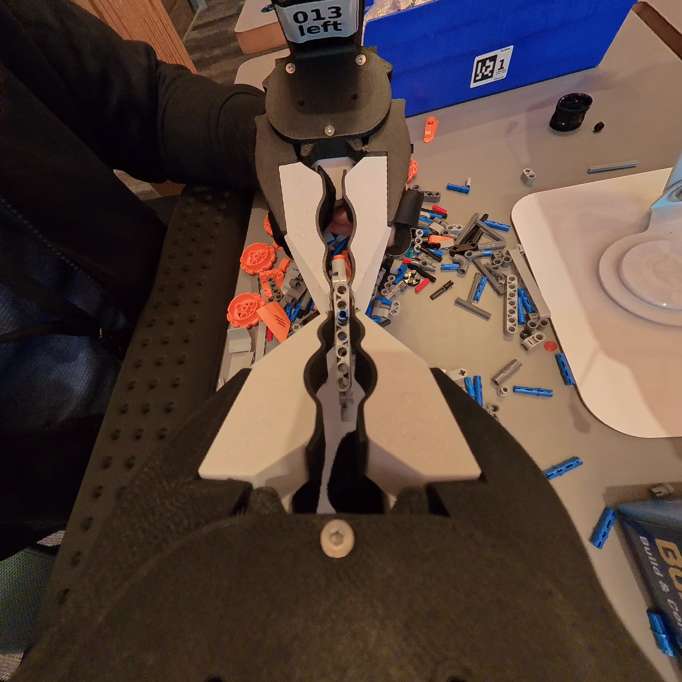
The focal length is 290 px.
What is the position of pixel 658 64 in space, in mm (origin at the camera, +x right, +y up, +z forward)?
(354, 309, 319)

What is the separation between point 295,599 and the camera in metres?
0.043

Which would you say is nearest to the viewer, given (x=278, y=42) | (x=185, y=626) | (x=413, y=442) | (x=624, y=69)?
(x=185, y=626)

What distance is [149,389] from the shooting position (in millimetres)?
254

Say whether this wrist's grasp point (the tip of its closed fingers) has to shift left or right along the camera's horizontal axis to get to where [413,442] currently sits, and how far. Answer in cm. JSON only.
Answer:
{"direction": "right", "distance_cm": 1.7}

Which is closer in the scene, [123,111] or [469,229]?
[469,229]

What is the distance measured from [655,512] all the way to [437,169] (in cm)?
33.6

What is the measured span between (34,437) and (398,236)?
314 millimetres

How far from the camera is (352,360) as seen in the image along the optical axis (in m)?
0.221

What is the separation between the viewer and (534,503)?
0.193ft

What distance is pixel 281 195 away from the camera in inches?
6.66

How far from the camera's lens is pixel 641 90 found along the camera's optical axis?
30.9 cm

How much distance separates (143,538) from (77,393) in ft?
0.893

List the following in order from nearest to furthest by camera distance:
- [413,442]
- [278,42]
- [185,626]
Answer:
[185,626] → [413,442] → [278,42]

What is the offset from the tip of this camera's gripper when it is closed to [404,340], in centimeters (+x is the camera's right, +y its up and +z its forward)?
(5.4, -1.4, 9.4)

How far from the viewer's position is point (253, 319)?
0.277m

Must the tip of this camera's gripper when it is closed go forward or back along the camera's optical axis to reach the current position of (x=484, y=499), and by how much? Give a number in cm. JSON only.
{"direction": "back", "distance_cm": 9.3}

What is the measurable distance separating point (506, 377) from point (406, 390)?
0.538ft

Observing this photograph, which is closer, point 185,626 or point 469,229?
point 185,626

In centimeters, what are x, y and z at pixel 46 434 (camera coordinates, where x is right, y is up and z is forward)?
(-23.5, -7.4, 22.8)

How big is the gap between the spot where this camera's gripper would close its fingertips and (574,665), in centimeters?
13.2

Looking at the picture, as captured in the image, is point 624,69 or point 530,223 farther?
point 624,69

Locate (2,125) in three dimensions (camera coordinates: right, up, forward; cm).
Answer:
(-24.2, 15.3, 20.4)

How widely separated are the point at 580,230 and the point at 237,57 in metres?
3.154

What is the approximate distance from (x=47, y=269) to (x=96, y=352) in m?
0.076

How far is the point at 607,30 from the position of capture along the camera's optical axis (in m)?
0.306

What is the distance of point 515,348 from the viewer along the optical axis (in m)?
0.225
